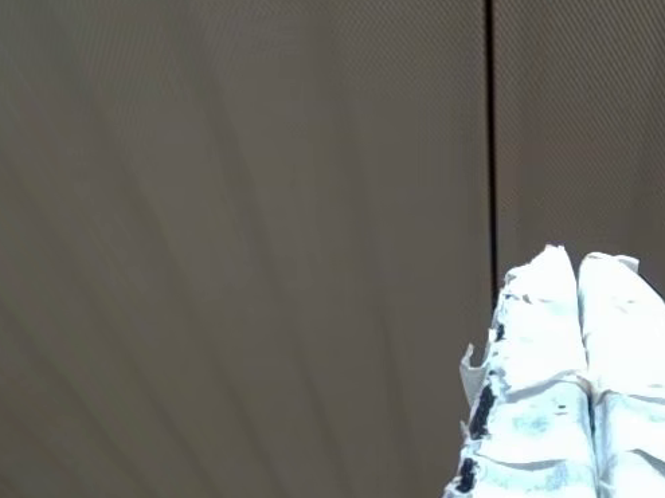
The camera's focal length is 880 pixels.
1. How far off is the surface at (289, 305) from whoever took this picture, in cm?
41.5cm
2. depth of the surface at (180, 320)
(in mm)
437mm
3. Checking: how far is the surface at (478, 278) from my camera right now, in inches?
15.0in
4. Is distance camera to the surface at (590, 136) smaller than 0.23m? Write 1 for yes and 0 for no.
0
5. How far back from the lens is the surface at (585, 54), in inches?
11.2in
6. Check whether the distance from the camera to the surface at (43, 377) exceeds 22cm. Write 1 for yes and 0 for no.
1
